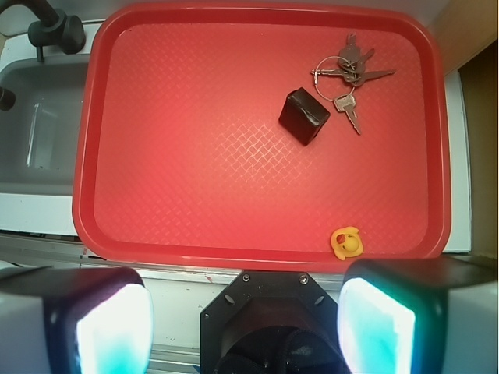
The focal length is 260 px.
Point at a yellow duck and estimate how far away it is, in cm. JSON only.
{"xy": [347, 242], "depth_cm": 28.7}
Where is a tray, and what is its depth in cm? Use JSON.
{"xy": [196, 156], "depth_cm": 30.8}
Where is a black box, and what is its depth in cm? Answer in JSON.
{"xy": [304, 116], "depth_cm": 25.8}
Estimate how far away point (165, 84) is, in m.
0.316
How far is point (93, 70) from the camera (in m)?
0.313
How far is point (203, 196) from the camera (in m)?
0.304
